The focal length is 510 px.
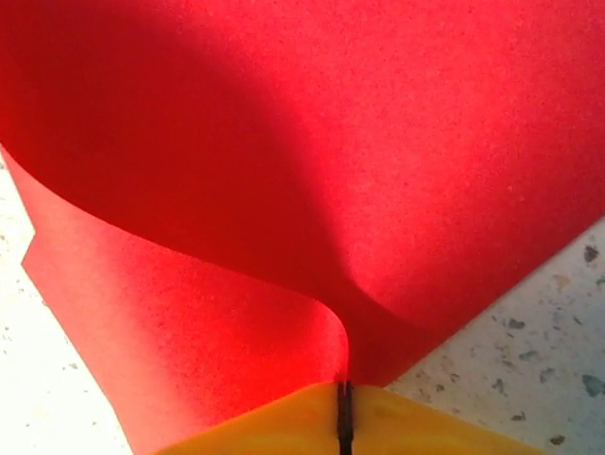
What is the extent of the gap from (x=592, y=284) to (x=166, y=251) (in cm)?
9.1

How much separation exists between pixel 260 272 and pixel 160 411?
5.4 cm

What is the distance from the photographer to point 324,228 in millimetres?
97

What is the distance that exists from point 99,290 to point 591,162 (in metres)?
0.119

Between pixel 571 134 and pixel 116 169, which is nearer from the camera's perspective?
pixel 571 134

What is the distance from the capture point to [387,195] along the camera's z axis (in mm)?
89

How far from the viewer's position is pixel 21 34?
0.140 m

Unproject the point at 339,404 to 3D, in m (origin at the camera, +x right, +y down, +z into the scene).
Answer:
(0.006, 0.027, 0.079)

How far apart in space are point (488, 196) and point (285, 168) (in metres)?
0.039

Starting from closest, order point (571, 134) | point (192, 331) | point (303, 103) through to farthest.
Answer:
1. point (571, 134)
2. point (303, 103)
3. point (192, 331)

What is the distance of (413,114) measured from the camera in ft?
0.276

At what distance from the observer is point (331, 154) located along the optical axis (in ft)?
0.307

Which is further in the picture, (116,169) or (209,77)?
(116,169)

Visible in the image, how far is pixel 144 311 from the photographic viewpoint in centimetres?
13.1

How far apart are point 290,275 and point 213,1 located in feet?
0.186

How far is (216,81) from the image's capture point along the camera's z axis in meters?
0.106

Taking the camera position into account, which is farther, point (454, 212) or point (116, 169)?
point (116, 169)

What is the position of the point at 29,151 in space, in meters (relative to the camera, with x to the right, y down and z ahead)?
(-0.075, -0.021, 0.146)

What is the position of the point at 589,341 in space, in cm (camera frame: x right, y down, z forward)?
(4.4, 1.8, 7.6)

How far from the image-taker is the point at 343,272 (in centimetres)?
9.6

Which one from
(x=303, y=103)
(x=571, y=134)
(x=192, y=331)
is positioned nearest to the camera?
(x=571, y=134)

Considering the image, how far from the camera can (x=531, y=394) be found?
8.3cm

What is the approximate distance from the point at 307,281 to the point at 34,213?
0.312ft
